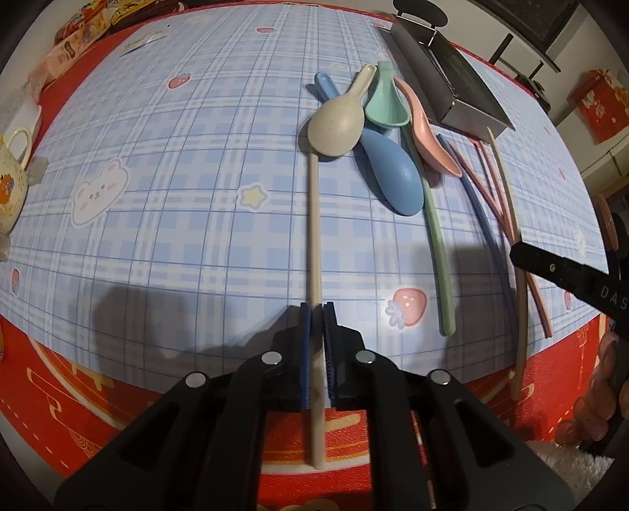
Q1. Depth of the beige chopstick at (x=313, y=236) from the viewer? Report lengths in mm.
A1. 143mm

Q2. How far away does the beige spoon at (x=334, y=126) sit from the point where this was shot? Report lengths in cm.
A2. 15.1cm

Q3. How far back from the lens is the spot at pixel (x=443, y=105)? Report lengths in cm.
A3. 18.7cm

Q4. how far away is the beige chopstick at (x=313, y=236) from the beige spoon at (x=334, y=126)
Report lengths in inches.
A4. 3.1in

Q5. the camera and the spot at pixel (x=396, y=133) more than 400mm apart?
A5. nope

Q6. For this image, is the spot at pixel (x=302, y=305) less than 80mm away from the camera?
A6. nope

